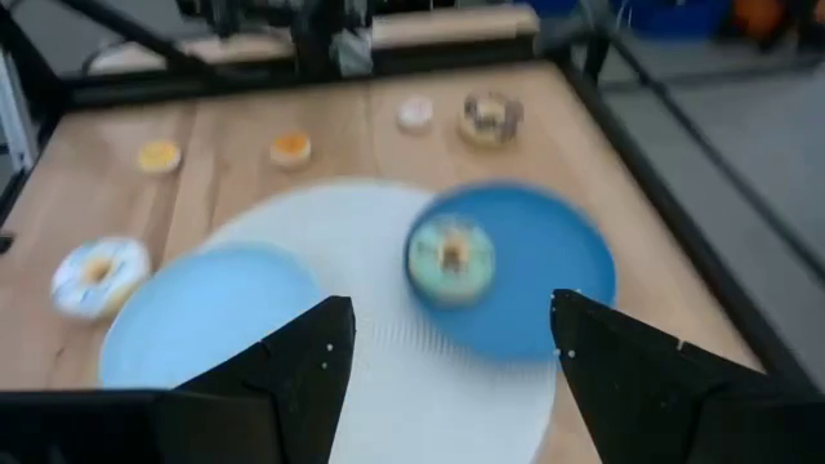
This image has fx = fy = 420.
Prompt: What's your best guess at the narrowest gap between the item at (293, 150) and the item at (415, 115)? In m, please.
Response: 0.121

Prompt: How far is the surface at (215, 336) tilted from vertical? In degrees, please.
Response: 89

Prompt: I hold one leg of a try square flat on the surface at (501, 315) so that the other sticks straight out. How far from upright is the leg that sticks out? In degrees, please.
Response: 13

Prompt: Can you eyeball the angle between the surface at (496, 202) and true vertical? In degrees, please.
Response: 62

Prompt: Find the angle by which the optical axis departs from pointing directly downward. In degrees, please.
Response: 37

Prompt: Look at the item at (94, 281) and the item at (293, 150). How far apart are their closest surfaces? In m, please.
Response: 0.171

